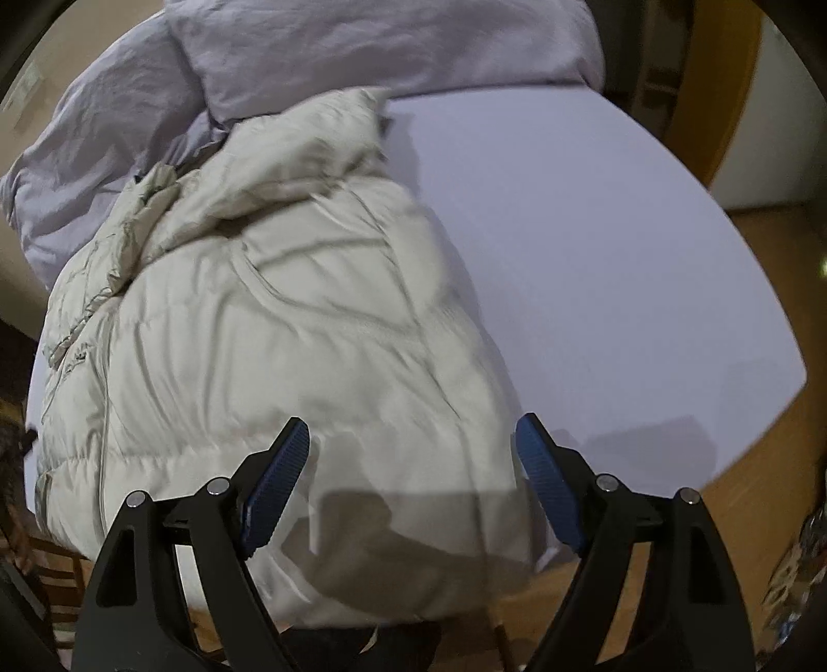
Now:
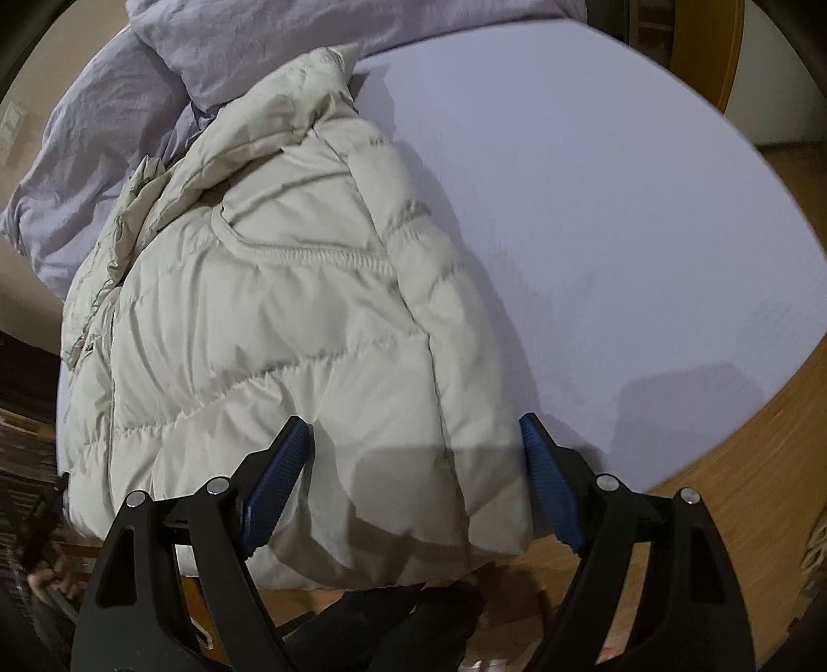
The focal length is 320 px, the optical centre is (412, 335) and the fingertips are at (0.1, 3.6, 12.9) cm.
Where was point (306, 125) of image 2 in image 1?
[338, 175]
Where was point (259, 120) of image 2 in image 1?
[294, 162]
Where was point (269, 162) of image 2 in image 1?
[297, 206]
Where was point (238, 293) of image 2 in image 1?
[271, 350]
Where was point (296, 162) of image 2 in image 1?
[330, 217]
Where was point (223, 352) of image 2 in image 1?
[249, 404]
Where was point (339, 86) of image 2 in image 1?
[374, 139]
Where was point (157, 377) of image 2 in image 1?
[164, 409]
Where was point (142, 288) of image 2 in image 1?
[148, 310]
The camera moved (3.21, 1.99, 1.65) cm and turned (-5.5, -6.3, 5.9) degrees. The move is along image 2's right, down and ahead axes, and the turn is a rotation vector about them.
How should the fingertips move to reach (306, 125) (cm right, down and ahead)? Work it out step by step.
Match in image 1: (338, 175)
Lens distortion: too large to triangulate
Depth by eye ≈ 17.8 cm
Right of the camera ≈ -7.4 cm
Down from the camera ≈ -14.6 cm
Offset = (right, down, depth) - fingertips = (-7.4, -14.6, 17.8) - (0.1, 3.6, 12.9) = (-7.5, -18.2, 4.9) cm
If I closed now, would that point be between the fingertips? no
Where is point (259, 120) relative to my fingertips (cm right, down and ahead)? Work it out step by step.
Match in image 1: (294, 162)
Lens distortion: too large to triangulate
Depth by eye ≈ 16.3 cm
Right of the camera ≈ -10.5 cm
Down from the camera ≈ -14.7 cm
Offset = (right, down, depth) - fingertips = (-10.5, -14.7, 16.3) - (0.1, 3.6, 12.9) = (-10.6, -18.3, 3.4) cm
If I closed now, would that point be between the fingertips? no
